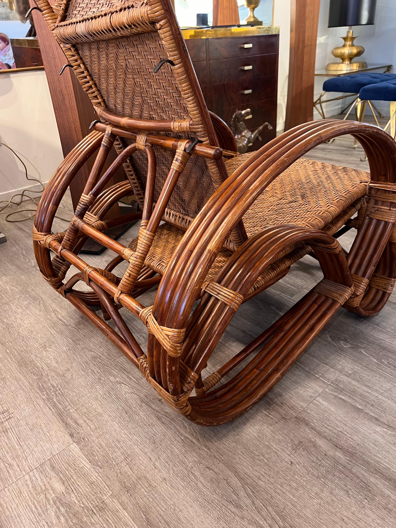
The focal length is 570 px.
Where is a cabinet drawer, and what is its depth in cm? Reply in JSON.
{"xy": [239, 93], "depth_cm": 369.4}
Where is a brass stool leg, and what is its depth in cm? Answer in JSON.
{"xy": [359, 114], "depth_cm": 396.3}
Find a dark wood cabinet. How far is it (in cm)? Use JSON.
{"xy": [238, 74], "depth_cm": 362.4}
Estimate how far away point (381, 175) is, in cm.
228.4
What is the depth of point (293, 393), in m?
2.164
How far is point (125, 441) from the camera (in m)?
2.069
